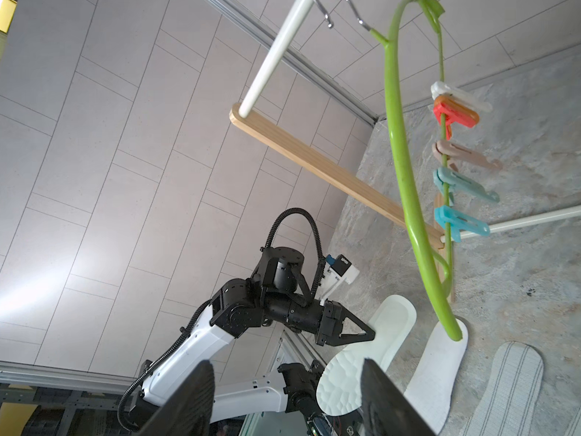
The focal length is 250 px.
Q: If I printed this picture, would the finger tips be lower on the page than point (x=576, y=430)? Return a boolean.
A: false
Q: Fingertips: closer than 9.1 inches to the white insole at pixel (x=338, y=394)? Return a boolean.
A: false
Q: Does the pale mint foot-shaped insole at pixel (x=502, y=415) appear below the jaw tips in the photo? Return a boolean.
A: true
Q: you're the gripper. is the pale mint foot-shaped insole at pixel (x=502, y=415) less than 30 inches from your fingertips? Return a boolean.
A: true
